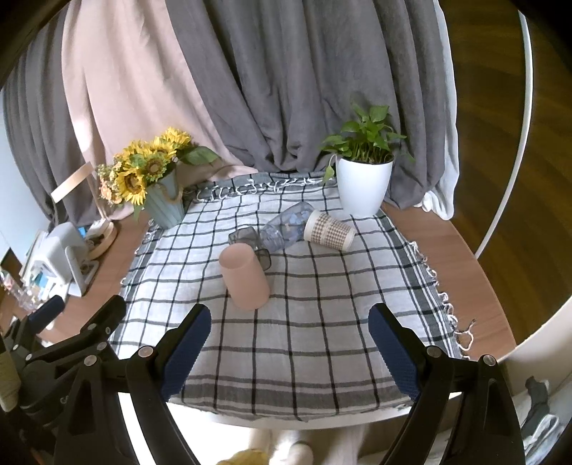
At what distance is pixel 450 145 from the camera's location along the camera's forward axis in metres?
0.412

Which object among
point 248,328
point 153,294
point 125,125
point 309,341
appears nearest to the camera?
point 309,341

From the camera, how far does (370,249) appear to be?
454 millimetres

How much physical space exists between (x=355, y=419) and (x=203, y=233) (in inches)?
21.02

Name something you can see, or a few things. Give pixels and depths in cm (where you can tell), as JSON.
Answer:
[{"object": "dark glass cup", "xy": [250, 241]}, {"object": "patterned paper cup", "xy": [331, 231], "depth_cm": 43.3}, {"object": "clear plastic bottle", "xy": [286, 227]}]

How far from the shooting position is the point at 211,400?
0.860ft

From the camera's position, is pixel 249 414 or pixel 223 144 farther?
pixel 223 144

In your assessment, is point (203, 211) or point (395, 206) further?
point (203, 211)

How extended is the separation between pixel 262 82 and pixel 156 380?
24.11 inches

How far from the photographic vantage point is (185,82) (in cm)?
47.1

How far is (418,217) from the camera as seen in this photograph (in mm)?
524

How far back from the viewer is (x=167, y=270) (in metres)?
0.462

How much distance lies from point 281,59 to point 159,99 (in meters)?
0.356

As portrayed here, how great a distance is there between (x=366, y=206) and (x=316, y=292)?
257 mm

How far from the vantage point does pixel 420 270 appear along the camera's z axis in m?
0.392

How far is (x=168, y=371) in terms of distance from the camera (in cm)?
6.5

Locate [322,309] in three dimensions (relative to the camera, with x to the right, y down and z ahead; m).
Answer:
(0.058, 0.110, 0.366)

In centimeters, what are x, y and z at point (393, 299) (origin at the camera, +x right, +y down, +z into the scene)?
(19.0, 9.7, 36.0)
